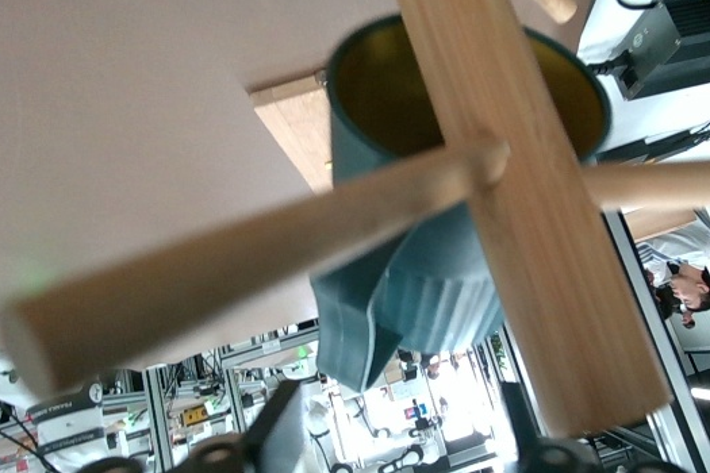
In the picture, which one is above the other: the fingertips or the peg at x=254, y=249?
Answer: the peg at x=254, y=249
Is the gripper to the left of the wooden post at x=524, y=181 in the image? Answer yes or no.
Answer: yes
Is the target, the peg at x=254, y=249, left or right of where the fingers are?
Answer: left
